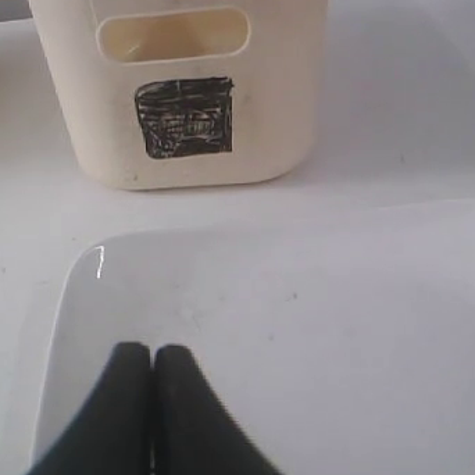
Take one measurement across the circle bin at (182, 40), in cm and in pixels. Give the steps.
Actual size ~ 15.6 cm
Edges: (42, 45), (322, 45)
Apparent size = 322 - 42 = 280 px
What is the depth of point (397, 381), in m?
0.31
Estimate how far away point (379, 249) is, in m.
0.38
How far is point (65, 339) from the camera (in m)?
0.36
